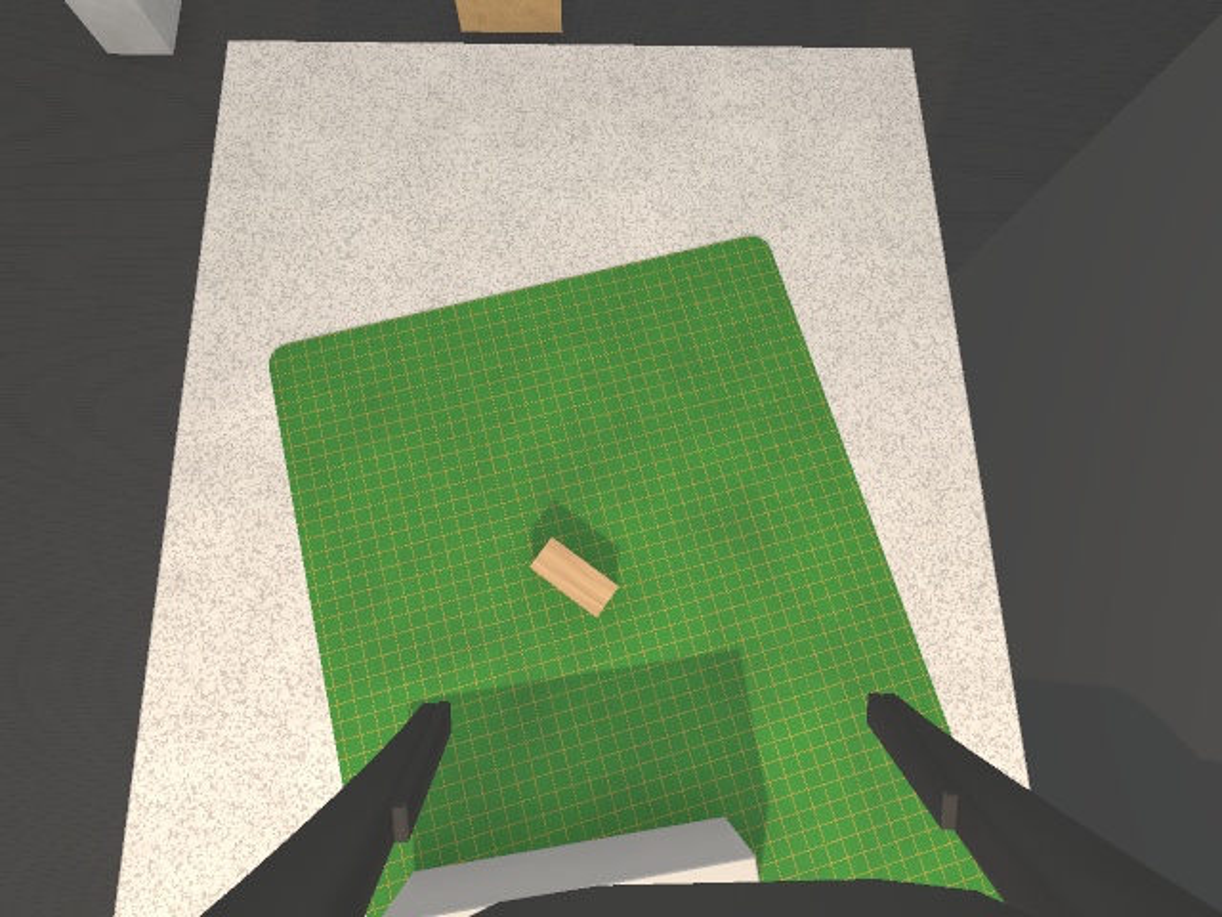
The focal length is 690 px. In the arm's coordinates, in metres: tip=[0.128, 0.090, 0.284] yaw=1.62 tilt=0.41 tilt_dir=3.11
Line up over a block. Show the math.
Block: pixel (573, 577)
Spot straight below the gripper: (606, 658)
Error right in the image ≈ -0.020 m
Error up in the image ≈ 0.048 m
Image right, in the arm's axes = (cos(yaw), sin(yaw)) = (cos(1.62), sin(1.62)) = (-0.049, 0.999)
Image up, in the arm's axes = (-sin(yaw), cos(yaw)) = (-0.999, -0.049)
Move = error right × image right + error up × image up = -0.020 × (-0.049, 0.999) + 0.048 × (-0.999, -0.049) = (-0.047, -0.022) m
Target = tip + move = (0.128, 0.090) + (-0.047, -0.022) = (0.081, 0.068) m
Distance to move = √((-0.047)² + (-0.022)²) = 0.052 m
Lined up before the move (within 0.02 m)? 0.052 ≥ 0.02, so no
